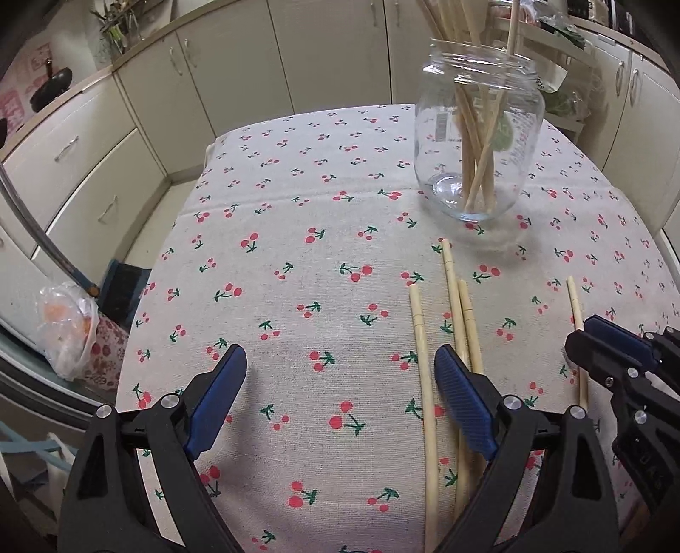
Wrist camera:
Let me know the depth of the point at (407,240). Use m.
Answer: 0.164 meters
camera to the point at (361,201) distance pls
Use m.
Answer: 0.190 meters
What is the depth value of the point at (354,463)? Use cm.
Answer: 9.4 centimeters
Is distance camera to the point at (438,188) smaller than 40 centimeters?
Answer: Yes
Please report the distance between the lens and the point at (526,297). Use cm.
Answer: 12.8 centimeters
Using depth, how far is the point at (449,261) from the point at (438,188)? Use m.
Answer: 0.057 meters
